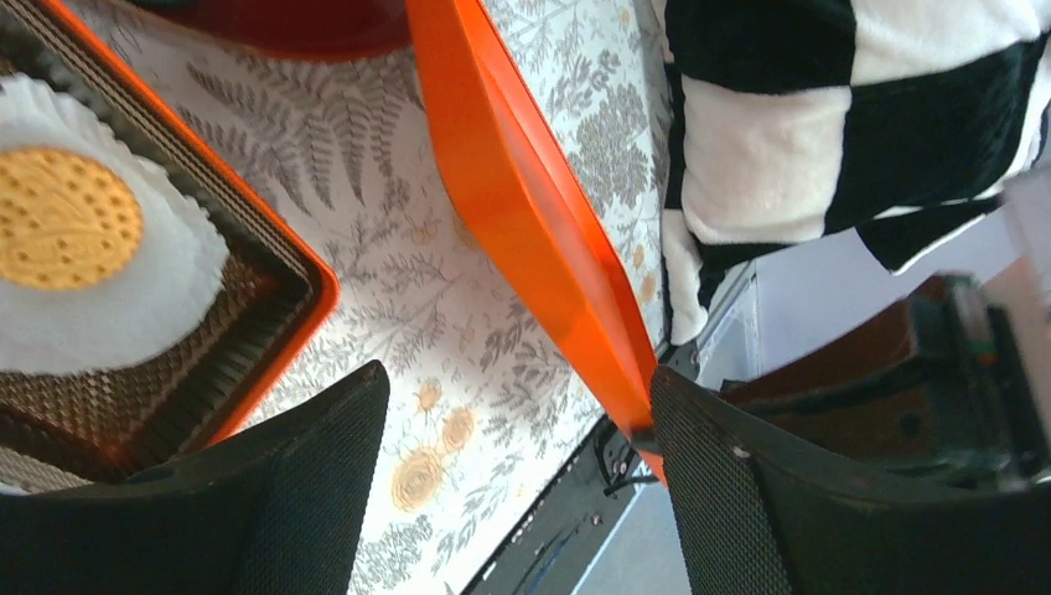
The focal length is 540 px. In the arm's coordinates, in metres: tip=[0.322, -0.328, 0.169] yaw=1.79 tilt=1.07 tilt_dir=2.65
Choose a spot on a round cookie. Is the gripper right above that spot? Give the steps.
Round cookie: at (71, 216)
Where the gripper would land: (325, 325)
Gap right in the picture: about -0.069 m
Gap up in the picture: about 0.043 m
Picture right, in the arm's axes = (cos(yaw), sin(yaw)) = (cos(1.79), sin(1.79)) = (-0.217, 0.976)
Picture up, in the arm's axes = (-sin(yaw), cos(yaw)) = (-0.976, -0.217)
Move = gap right * picture right + gap up * picture up = -0.069 * (-0.217, 0.976) + 0.043 * (-0.976, -0.217) = (-0.027, -0.077) m
Target = tip + move = (0.322, -0.328) + (-0.027, -0.077) = (0.295, -0.405) m
Distance to move = sqrt((-0.027)^2 + (-0.077)^2) = 0.082 m
Lined up (within 0.02 m)? 0.082 >= 0.02, so no
